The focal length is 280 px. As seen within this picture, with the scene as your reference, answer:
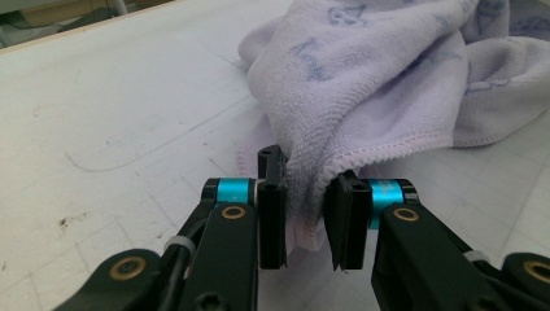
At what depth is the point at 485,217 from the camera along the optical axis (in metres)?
0.144

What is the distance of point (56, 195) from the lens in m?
0.156

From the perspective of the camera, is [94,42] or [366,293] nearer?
[366,293]

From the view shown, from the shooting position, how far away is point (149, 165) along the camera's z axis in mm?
171

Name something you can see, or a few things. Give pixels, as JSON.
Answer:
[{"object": "towel", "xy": [389, 78]}]

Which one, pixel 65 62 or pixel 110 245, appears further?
pixel 65 62

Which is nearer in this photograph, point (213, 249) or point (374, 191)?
point (213, 249)

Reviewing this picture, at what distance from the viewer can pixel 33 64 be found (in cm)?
26.0

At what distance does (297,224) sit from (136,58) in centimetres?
24.6

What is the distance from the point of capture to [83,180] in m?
0.163

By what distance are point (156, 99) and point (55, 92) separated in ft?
0.285

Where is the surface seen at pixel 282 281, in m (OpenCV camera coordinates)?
(0.003, 0.055, 0.122)

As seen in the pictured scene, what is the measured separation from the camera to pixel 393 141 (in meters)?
0.088

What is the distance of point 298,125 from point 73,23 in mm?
2382

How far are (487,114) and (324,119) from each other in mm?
137

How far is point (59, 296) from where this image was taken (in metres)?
0.119

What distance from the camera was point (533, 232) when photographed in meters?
0.137

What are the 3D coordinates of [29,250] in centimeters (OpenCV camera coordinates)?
(-11.7, 4.5, 13.3)
